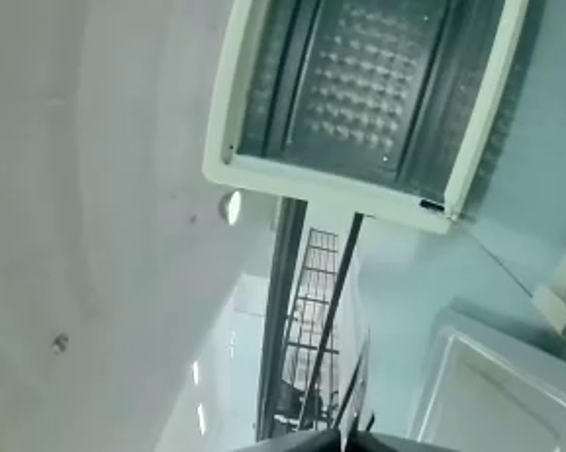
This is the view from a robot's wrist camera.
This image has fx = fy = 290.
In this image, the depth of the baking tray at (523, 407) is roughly 0.4 feet.
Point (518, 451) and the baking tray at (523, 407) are 0.1 feet apart.
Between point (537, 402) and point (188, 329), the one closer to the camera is point (537, 402).
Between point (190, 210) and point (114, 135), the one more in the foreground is point (114, 135).
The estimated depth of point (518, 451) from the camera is 0.4 feet.
